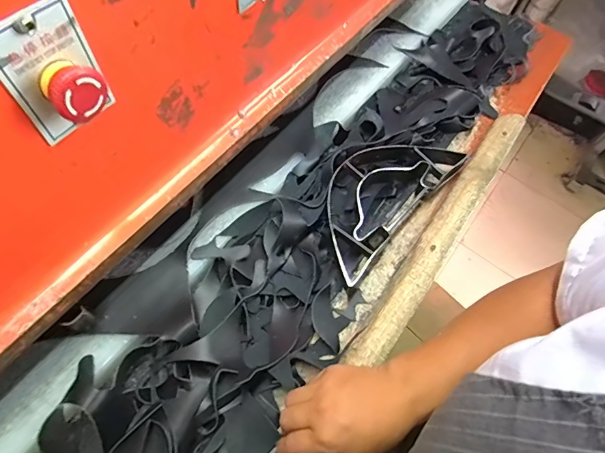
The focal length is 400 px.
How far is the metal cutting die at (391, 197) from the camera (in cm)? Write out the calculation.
Opposite edges: (466, 154), (347, 287)
True size: about 24.4 cm
Size in the image = sqrt((466 - 347)^2 + (287 - 154)^2) = 178 px
Depth = focal length * true size / size in the image = 400 * 24.4 / 178 = 54.8 cm
